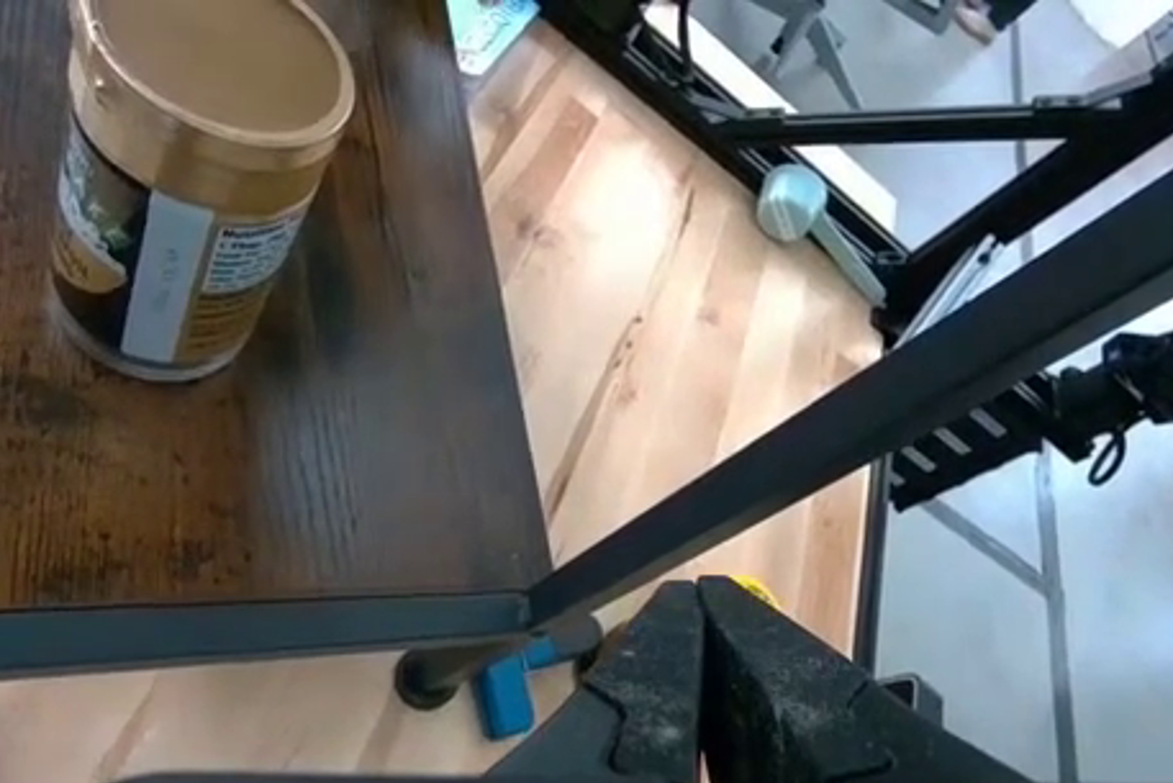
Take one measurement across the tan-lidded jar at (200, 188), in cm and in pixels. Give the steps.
Real size ≈ 5.9 cm
Edges: (60, 177), (310, 197)
Size in the image = √((310 - 60)² + (197 - 177)²) = 251 px
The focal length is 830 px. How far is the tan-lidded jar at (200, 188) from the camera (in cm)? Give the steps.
Depth = focal length · real size / size in the image = 830 · 5.9 / 251 = 19.5 cm
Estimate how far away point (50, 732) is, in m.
0.300
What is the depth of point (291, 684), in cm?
35.3
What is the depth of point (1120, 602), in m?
2.388
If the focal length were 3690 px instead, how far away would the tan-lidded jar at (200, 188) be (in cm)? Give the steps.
Depth = focal length · real size / size in the image = 3690 · 5.9 / 251 = 86.7 cm
